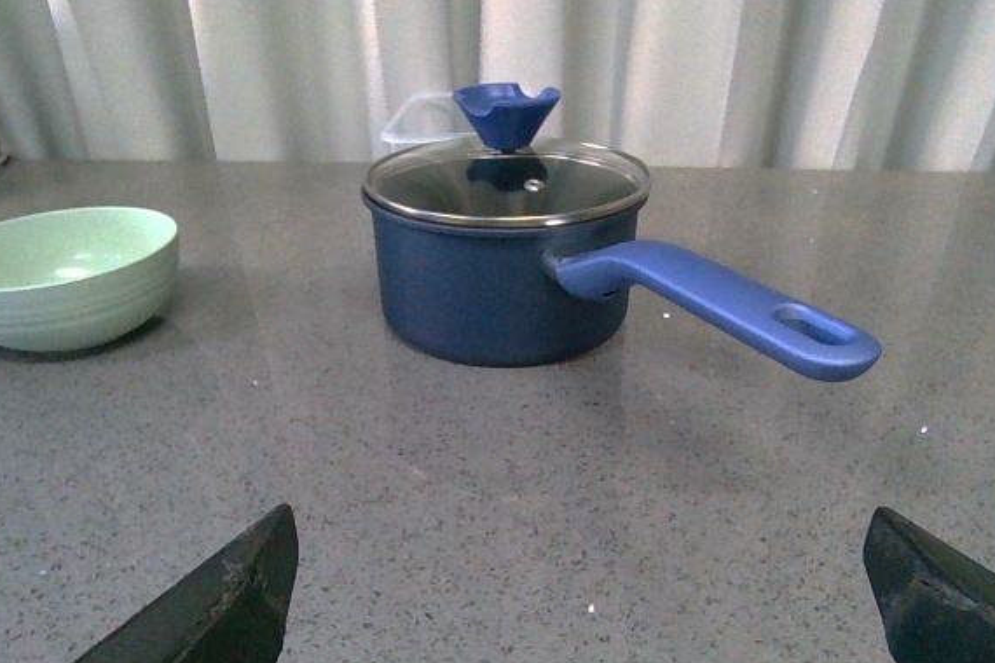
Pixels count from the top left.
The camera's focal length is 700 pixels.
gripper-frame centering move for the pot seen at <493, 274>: Left by 2 centimetres, then down by 7 centimetres.
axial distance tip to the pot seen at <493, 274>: 26 centimetres.
